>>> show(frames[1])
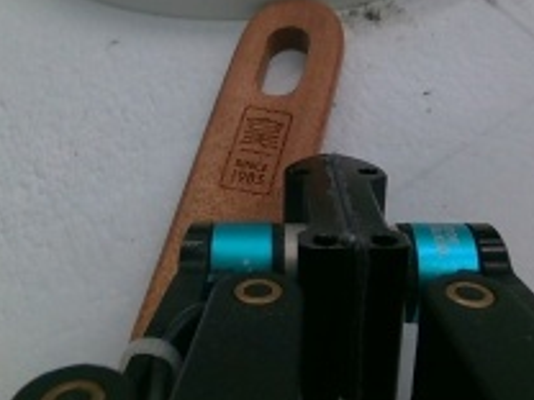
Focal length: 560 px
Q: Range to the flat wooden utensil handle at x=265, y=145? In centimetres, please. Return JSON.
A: {"value_cm": 11.7}
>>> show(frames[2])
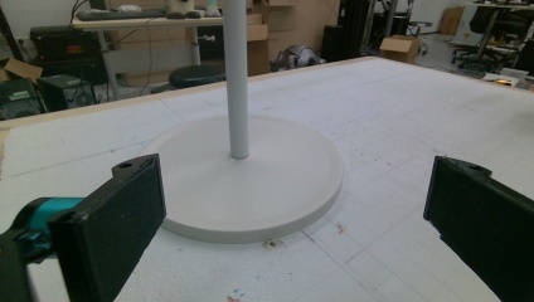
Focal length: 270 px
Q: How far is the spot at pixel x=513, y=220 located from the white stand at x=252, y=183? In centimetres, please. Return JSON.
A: {"value_cm": 19.5}
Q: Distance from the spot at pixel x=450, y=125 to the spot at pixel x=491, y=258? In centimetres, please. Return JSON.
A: {"value_cm": 38.9}
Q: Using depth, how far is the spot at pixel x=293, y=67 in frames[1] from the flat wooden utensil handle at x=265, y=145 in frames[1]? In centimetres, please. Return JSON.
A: {"value_cm": 2.7}
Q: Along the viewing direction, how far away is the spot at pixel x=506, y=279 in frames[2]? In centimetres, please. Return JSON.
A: {"value_cm": 6.5}
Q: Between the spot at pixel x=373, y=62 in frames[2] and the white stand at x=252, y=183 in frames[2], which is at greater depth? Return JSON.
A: {"value": "spot at pixel x=373, y=62 in frames[2]"}
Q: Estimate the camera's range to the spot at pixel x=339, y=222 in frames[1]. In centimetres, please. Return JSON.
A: {"value_cm": 7.4}
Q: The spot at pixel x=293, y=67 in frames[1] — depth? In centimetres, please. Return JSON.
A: {"value_cm": 13.3}
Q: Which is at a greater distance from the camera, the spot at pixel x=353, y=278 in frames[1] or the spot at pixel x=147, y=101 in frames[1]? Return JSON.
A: {"value": "spot at pixel x=147, y=101 in frames[1]"}
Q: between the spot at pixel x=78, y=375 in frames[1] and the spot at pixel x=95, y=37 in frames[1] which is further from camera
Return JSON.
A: {"value": "spot at pixel x=95, y=37 in frames[1]"}
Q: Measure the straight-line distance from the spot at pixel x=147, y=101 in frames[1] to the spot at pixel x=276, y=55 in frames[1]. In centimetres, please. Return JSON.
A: {"value_cm": 3.3}
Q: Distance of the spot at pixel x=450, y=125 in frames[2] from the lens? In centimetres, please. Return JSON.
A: {"value_cm": 39.1}
